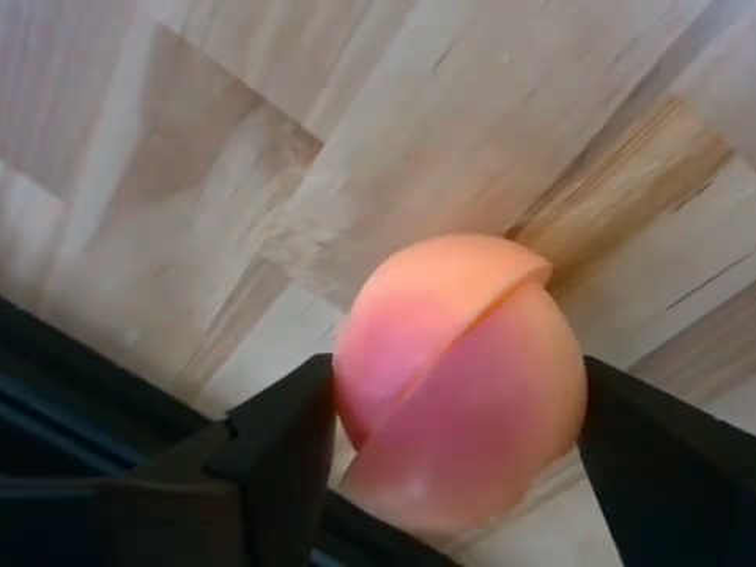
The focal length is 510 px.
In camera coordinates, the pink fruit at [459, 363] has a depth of 3.3 in.
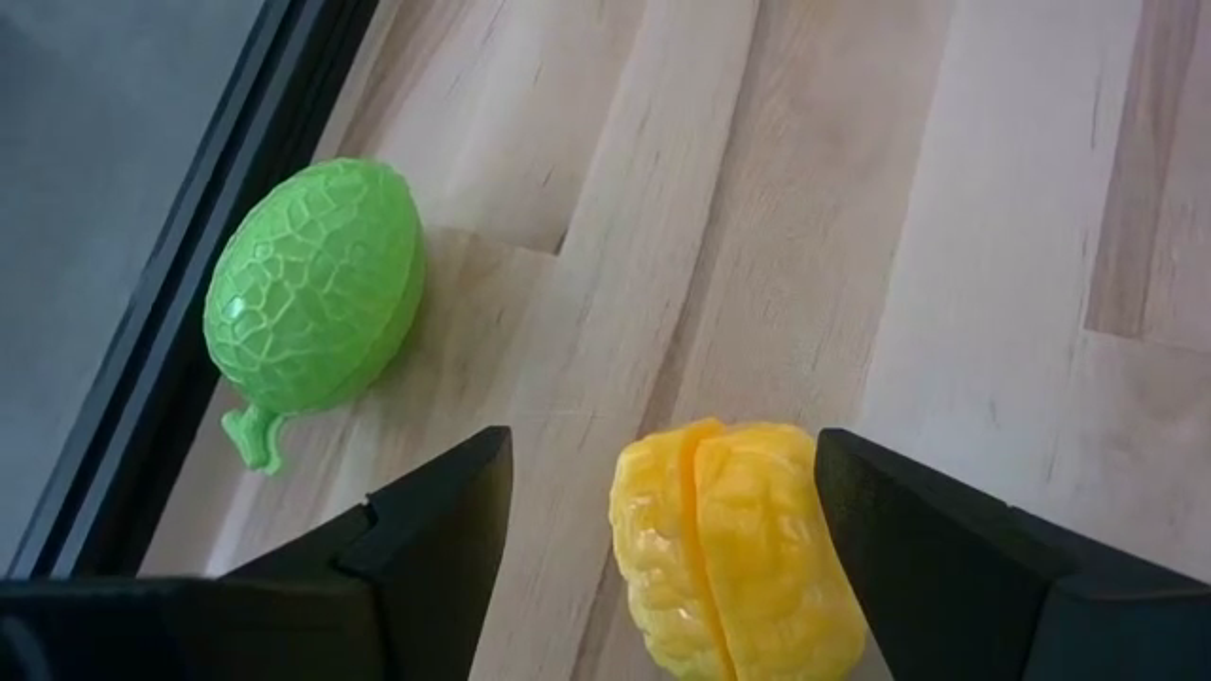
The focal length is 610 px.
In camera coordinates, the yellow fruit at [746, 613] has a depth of 4.3 in.
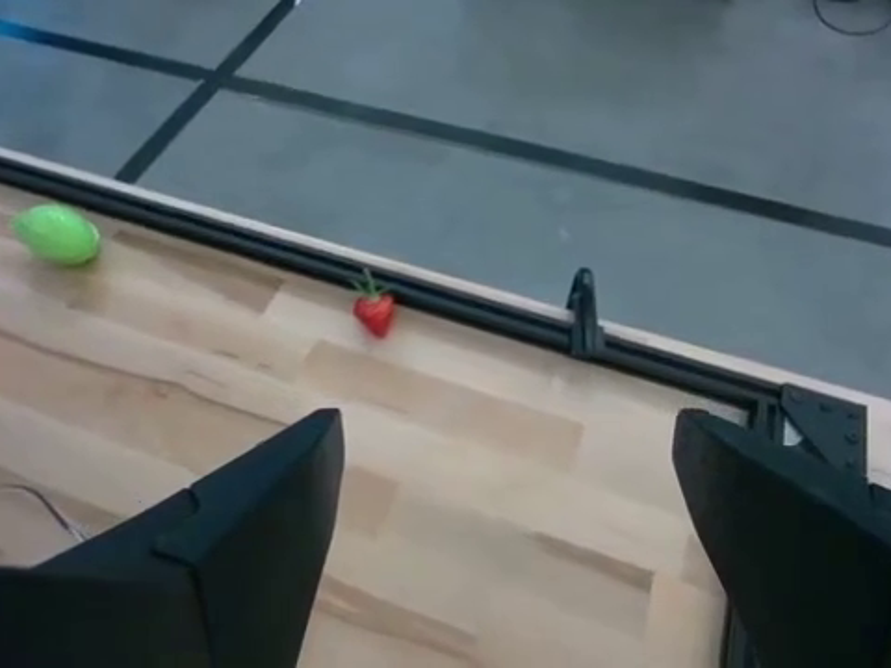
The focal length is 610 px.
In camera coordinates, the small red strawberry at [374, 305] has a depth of 18.8 in.
